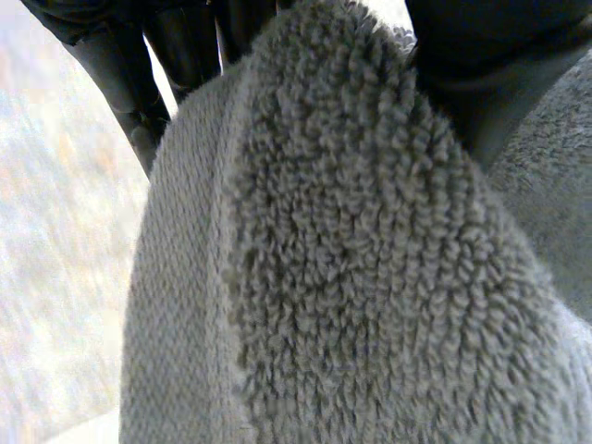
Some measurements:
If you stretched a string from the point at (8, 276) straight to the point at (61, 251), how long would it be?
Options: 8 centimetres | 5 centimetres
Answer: 8 centimetres
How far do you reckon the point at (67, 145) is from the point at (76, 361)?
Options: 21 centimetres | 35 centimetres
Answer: 35 centimetres
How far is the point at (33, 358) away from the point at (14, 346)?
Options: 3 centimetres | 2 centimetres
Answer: 3 centimetres
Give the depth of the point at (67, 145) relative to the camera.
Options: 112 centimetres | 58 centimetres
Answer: 58 centimetres
